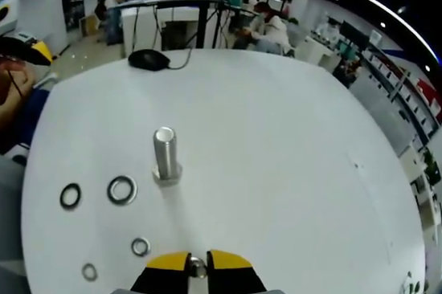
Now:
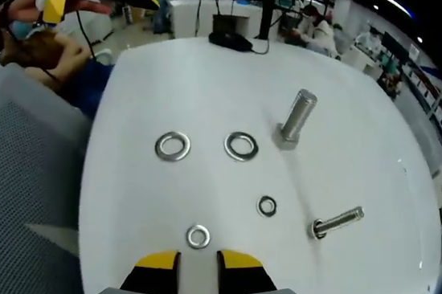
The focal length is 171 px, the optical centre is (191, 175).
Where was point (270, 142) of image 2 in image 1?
[151, 180]
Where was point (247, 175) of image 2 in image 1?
[123, 219]
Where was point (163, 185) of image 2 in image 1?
[64, 230]
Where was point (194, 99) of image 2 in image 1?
[92, 142]
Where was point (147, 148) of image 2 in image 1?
[54, 198]
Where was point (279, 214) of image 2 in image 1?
[153, 253]
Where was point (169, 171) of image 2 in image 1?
[68, 219]
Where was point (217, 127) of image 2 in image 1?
[104, 172]
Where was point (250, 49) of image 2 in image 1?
[166, 66]
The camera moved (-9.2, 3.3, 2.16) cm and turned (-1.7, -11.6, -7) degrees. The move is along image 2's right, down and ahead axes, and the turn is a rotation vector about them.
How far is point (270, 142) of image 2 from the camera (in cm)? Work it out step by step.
Same point in image 1: (151, 180)
Lens distortion: too large to triangulate
Estimated depth ≈ 17.0 cm
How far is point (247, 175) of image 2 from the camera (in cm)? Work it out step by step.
Same point in image 1: (123, 219)
Lens distortion: too large to triangulate
Estimated depth ≈ 15.3 cm
